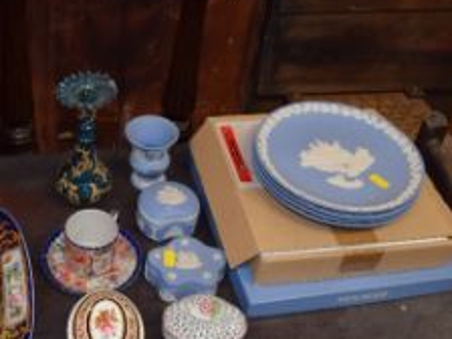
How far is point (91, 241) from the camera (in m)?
1.282
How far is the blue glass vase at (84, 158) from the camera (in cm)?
143.8
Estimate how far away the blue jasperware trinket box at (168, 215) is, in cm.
140.0
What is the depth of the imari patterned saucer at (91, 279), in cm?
133.6
